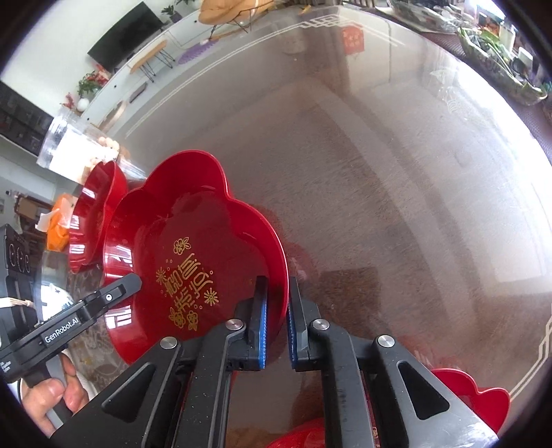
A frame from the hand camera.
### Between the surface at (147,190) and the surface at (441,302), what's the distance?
Approximately 238mm.

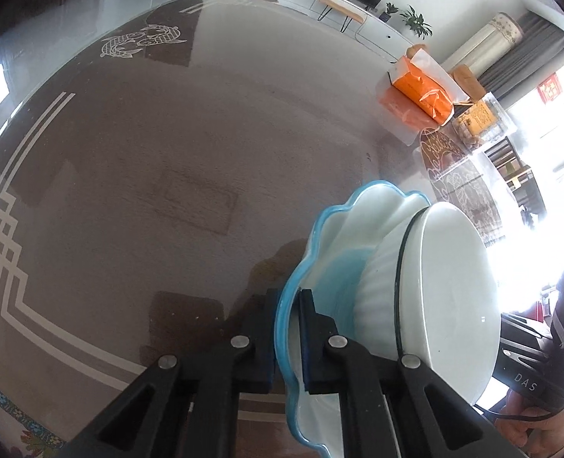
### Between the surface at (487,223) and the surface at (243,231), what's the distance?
Approximately 458mm.

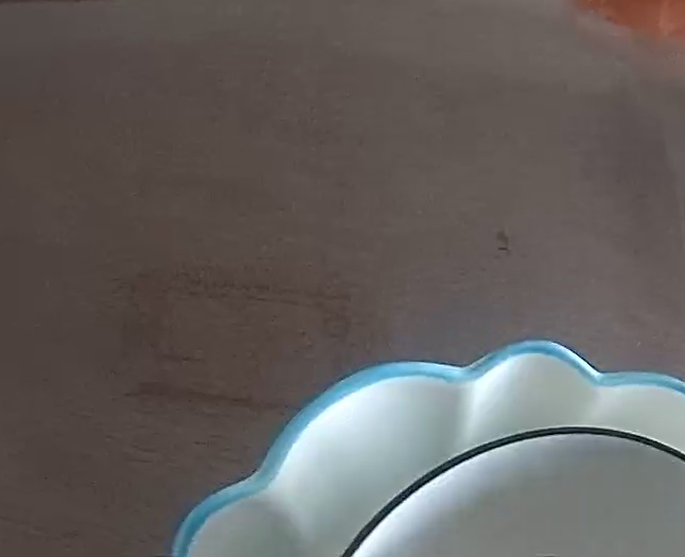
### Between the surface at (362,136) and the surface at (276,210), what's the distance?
Approximately 49mm.

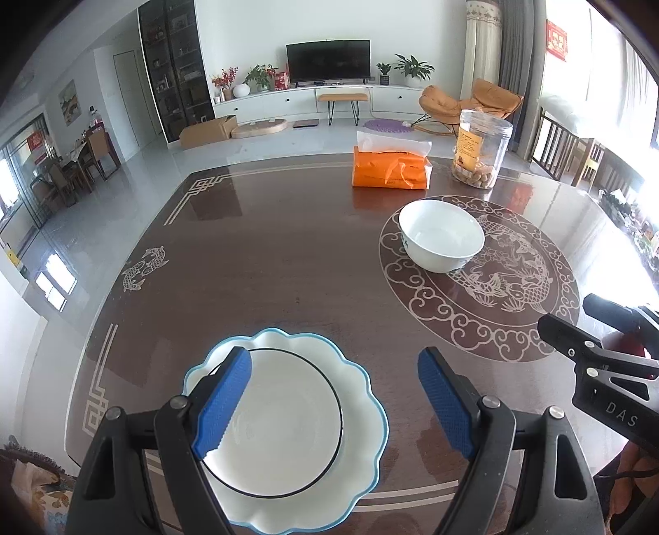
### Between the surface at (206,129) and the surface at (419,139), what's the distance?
Approximately 2122mm.

